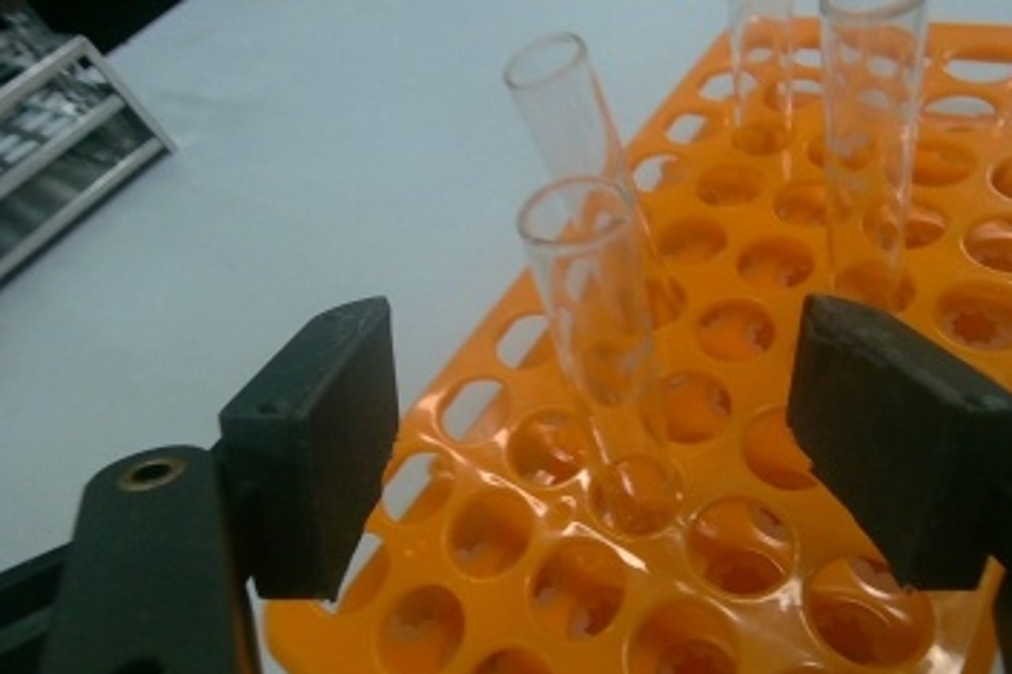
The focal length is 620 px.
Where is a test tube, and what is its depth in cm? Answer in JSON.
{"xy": [872, 30], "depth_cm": 9.2}
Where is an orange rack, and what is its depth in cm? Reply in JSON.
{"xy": [503, 595], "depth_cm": 12.0}
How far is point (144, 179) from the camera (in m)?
0.375
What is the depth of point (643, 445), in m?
0.127
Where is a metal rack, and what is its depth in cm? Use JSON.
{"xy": [50, 133], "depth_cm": 34.1}
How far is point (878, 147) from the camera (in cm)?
10.8
